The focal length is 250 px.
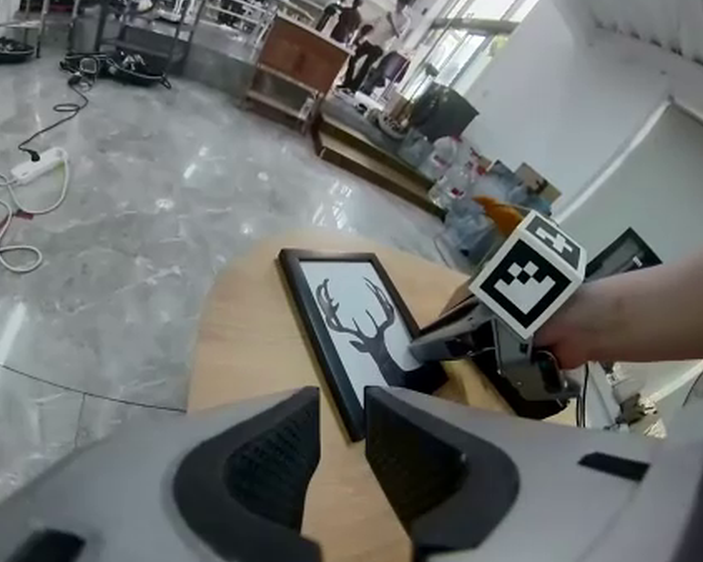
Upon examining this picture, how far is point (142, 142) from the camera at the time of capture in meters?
0.817

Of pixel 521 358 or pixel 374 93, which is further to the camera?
pixel 374 93

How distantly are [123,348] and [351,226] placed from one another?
113.4 cm

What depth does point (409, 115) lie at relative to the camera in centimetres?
279.9

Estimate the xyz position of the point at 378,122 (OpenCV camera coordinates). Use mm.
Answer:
(298, -1667, 2337)

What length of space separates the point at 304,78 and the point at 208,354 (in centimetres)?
202.8

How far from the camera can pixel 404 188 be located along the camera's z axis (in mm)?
2108

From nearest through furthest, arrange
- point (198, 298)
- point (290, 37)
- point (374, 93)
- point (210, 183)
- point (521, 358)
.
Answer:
point (521, 358) → point (198, 298) → point (210, 183) → point (290, 37) → point (374, 93)

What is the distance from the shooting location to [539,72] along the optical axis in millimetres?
2021

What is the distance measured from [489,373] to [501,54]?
443.6cm

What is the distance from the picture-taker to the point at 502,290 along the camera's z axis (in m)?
0.177

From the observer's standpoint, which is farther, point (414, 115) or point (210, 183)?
point (414, 115)

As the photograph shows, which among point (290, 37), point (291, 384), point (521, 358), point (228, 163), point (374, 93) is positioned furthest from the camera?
point (374, 93)

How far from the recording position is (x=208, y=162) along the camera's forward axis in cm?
100.0

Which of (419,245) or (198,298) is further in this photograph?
(419,245)

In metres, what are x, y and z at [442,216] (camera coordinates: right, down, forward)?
(0.935, -0.642, 2.427)

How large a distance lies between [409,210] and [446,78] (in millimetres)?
3854

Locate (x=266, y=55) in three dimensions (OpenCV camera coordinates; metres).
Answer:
(-0.573, -1.563, 1.291)

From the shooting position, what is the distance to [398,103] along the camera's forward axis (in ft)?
10.815

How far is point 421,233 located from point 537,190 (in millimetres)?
1317

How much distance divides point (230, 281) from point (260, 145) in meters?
1.481

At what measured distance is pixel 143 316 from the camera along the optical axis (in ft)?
1.662

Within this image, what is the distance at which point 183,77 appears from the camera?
144.3cm
